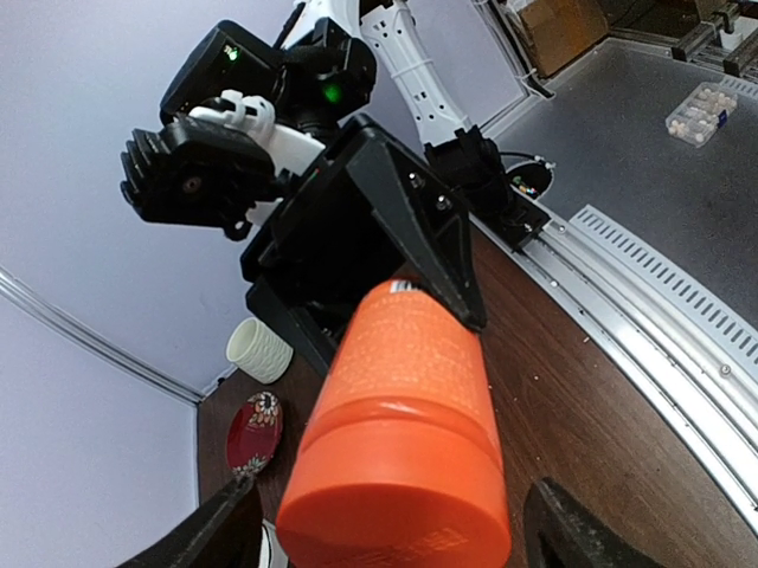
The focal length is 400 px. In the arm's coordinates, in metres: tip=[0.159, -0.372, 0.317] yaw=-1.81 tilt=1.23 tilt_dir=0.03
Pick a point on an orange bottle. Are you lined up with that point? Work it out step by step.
Orange bottle: at (398, 479)
Where the gripper would land if lowered vertically: (393, 503)
Offset right in the picture ≈ 0.022 m
Offset up in the picture ≈ -0.003 m
Picture right, in the arm's axes = (cos(yaw), sin(yaw)) = (cos(-1.81), sin(-1.81)) = (-0.237, -0.972)
Picture up, in the arm's axes = (-sin(yaw), cos(yaw)) = (0.972, -0.237)
Move = offset right · picture right + offset up · picture up = 0.022 · (-0.237, -0.972) + (-0.003) · (0.972, -0.237) = (-0.008, -0.021) m
New position = tip + move = (0.159, -0.372) + (-0.008, -0.021) = (0.151, -0.393) m
Distance to move = √((-0.008)² + (-0.021)²) = 0.022 m
Lined up (within 0.02 m)? 0.022 ≥ 0.02, so no
